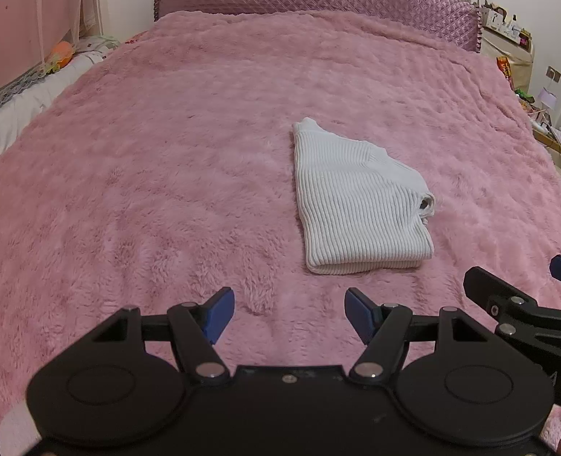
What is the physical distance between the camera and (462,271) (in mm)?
302

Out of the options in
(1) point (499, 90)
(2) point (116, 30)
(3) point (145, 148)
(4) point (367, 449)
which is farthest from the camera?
(2) point (116, 30)

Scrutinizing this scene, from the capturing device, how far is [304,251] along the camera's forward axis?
0.33 m

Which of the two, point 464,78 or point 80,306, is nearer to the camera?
point 80,306

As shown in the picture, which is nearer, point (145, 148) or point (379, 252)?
point (379, 252)

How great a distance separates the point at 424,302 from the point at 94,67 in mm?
1339

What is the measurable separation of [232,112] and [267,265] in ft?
1.39

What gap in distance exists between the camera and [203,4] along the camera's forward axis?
1.18 meters

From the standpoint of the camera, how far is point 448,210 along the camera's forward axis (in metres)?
0.39

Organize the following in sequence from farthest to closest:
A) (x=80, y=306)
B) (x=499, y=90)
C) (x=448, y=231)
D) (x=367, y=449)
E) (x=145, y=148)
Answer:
(x=499, y=90) → (x=145, y=148) → (x=448, y=231) → (x=80, y=306) → (x=367, y=449)

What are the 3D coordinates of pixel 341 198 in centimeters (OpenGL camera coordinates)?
(8.0, 3.9, -35.0)

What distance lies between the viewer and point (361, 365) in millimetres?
62

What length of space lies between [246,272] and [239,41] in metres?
1.06

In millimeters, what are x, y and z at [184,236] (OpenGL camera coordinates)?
(-126, -11, -340)

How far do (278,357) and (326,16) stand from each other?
149.1 cm

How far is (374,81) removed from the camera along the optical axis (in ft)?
2.72

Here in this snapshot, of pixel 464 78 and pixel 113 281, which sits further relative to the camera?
pixel 464 78

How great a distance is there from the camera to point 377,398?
0.05 m

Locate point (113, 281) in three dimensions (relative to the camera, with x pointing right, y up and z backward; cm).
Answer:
(-20.7, -6.6, -28.5)

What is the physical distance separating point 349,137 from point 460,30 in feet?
4.63

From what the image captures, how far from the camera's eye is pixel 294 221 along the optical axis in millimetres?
364

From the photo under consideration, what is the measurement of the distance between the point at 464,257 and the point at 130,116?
788mm

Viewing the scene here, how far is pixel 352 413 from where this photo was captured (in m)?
0.05
